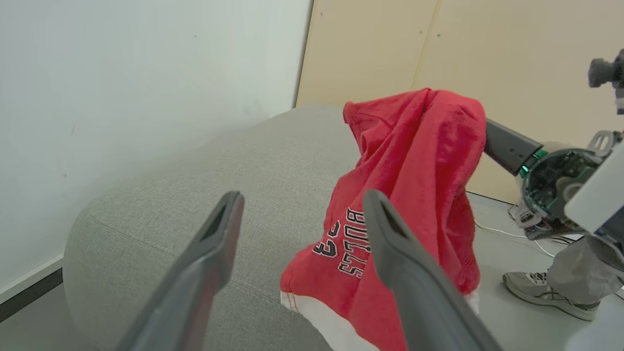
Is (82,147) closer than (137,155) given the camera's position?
Yes

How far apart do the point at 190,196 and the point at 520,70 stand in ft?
5.218

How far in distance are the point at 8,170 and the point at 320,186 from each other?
0.554 m

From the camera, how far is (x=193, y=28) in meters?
0.798

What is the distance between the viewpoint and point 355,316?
23.2cm

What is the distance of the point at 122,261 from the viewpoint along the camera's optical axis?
0.371 m

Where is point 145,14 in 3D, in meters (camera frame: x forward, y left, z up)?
(0.648, 0.379, 0.369)

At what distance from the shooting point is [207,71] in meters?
0.909

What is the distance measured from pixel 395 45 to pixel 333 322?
4.871ft

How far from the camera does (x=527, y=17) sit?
1320mm

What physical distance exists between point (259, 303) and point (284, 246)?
0.079 metres

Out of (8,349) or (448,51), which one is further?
(448,51)

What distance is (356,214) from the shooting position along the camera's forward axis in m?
0.236

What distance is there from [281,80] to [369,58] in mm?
466

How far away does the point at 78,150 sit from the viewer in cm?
59.3

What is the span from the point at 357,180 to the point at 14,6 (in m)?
0.598

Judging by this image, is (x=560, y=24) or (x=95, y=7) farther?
(x=560, y=24)

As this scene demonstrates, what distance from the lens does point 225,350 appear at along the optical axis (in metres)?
0.341

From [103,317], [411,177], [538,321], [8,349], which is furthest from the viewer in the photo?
[538,321]

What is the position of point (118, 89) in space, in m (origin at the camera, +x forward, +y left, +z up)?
(0.640, 0.437, 0.195)

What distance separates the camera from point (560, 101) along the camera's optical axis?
1.407 meters

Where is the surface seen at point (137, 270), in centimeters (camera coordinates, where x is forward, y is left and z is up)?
(36.6, 22.3, -12.2)

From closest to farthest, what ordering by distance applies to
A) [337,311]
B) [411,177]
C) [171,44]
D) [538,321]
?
1. [411,177]
2. [337,311]
3. [171,44]
4. [538,321]
